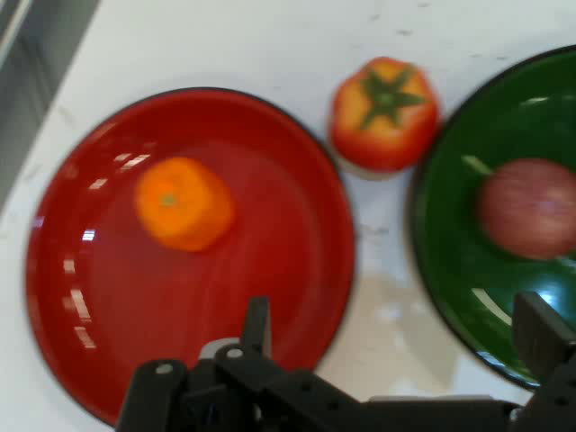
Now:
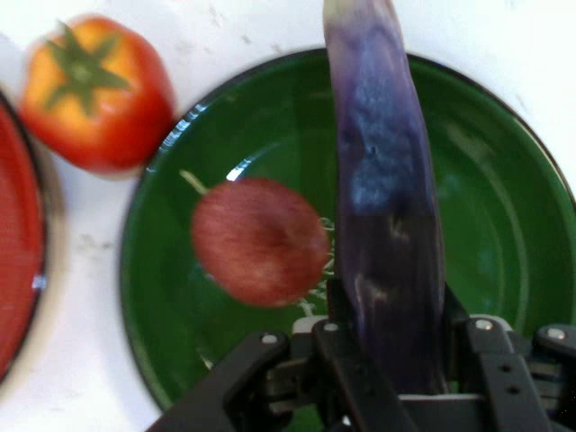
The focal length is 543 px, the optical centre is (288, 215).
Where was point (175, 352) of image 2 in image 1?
[464, 305]
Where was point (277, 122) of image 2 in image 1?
[517, 115]
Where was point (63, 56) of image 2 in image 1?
[371, 89]
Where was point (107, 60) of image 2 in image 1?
[404, 86]
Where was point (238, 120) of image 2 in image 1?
[489, 117]
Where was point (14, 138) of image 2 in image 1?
[320, 155]
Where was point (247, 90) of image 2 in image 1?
[499, 92]
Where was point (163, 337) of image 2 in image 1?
[454, 294]
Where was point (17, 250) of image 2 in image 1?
[320, 242]
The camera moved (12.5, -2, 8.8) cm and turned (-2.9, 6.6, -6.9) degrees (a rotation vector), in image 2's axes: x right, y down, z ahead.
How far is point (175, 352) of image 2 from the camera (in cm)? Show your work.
In image 1: (464, 305)
Lens distortion: small
With the camera's turn undone = (464, 305) rotated by (2.9, -6.6, 6.9) degrees = (386, 291)
Shift in x = 386 - 175 = 211 px
Pixels from centre = 386 - 288 = 98 px
Depth = (focal length × move right - pixels from centre × move ahead) / shift = (543 × 12.5 - 98 × 8.8) / 211 = (6787.5 - 862.4) / 211 = 5925.1 / 211 = 28.1 cm
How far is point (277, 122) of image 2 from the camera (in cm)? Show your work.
In image 1: (517, 115)
Lens distortion: small
With the camera's turn undone = (517, 115) rotated by (2.9, -6.6, 6.9) degrees = (460, 115)
Shift in x = 460 - 277 = 183 px
Pixels from centre = 460 - 288 = 172 px
Depth = (focal length × move right - pixels from centre × move ahead) / shift = (543 × 12.5 - 172 × 8.8) / 183 = (6787.5 - 1513.6) / 183 = 5273.9 / 183 = 28.8 cm
